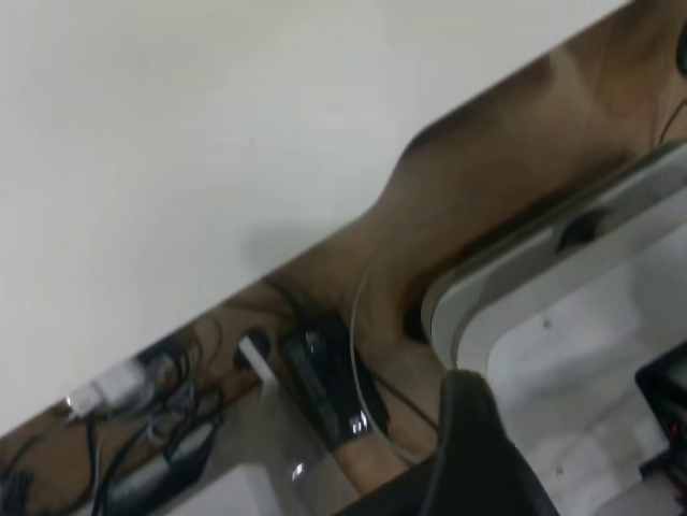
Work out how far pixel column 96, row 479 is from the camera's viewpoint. Around 131 cm.
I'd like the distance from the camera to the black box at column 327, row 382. Somewhere near 133 cm.
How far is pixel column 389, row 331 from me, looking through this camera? About 137 cm from the camera.
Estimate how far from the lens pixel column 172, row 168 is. Depth: 40 cm.
